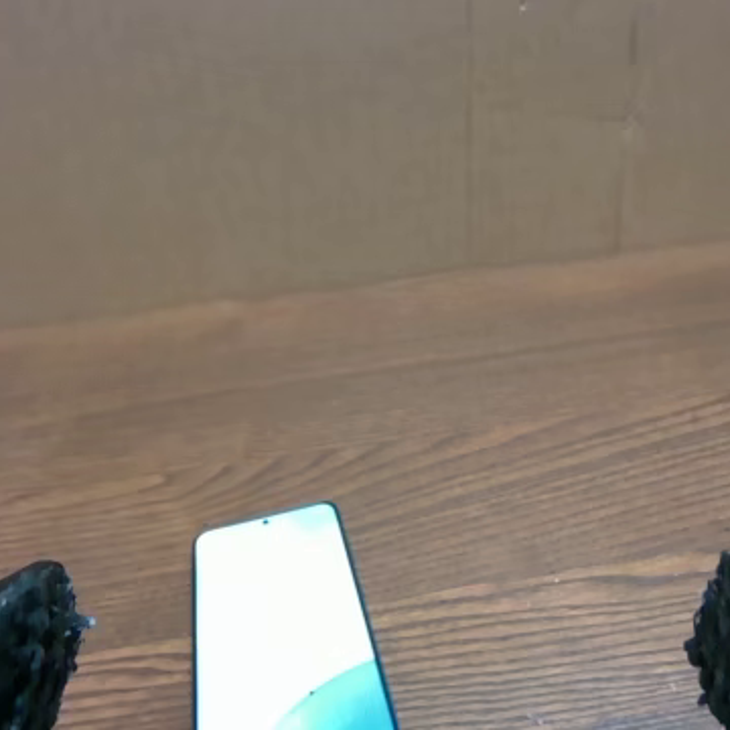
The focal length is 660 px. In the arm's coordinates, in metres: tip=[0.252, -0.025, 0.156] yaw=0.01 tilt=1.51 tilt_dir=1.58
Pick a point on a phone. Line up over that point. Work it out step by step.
Phone: at (286, 658)
Spot straight below the gripper: below the image
Error right in the image ≈ -0.054 m
Error up in the image ≈ 0.108 m
Image right, in the arm's axes = (cos(yaw), sin(yaw)) = (cos(0.01), sin(0.01)) = (1.000, 0.010)
Image up, in the arm's axes = (-sin(yaw), cos(yaw)) = (-0.010, 1.000)
Move = error right × image right + error up × image up = -0.054 × (1.000, 0.010) + 0.108 × (-0.010, 1.000) = (-0.055, 0.107) m
Goal = tip + move = (0.252, -0.025) + (-0.055, 0.107) = (0.197, 0.082) m
Length of the move = √((-0.055)² + 0.107²) = 0.120 m
Lined up before the move (within 0.02 m)? 0.120 ≥ 0.02, so no
